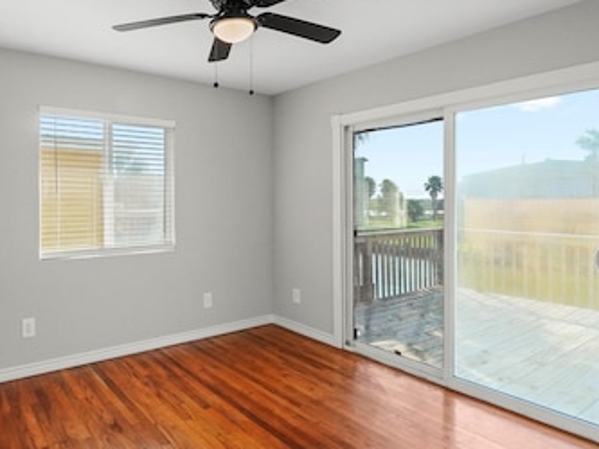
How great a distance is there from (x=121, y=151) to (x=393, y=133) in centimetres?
224

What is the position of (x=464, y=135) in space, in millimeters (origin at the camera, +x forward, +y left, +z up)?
(3278, -1065, 627)

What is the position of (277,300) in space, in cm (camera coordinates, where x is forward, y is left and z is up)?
(459, 29, -78)

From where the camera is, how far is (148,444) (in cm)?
226

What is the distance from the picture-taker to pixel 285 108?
14.4 feet

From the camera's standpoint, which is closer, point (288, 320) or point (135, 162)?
point (135, 162)

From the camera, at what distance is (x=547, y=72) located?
2879 millimetres

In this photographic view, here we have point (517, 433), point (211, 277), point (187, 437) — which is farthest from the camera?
point (211, 277)

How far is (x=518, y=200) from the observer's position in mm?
3099

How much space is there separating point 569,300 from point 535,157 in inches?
33.9

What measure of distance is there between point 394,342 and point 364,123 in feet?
5.98

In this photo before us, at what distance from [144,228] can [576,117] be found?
9.96 ft

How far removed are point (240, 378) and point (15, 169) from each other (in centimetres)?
223

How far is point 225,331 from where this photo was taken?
13.7ft

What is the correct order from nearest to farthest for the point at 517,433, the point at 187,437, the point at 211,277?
the point at 187,437 → the point at 517,433 → the point at 211,277

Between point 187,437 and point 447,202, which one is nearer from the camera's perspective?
point 187,437

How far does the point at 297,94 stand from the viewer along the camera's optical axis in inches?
167

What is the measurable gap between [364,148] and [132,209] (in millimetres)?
2071

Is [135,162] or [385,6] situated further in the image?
[135,162]

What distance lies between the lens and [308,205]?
4.23 meters

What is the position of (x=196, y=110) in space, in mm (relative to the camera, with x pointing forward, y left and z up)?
(3835, 974, 1066)

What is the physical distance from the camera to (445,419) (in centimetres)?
292

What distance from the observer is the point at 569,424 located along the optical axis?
2927 millimetres
